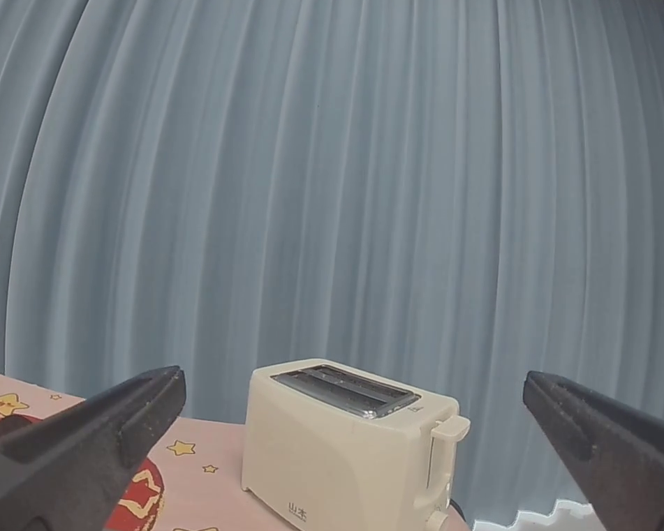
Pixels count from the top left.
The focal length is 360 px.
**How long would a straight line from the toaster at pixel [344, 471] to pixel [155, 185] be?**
Approx. 990 millimeters.

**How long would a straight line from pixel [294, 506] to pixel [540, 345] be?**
Approx. 1156 millimeters.

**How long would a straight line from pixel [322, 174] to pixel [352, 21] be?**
Approx. 578 millimeters.

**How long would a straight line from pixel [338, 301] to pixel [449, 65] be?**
Approx. 909 millimeters.

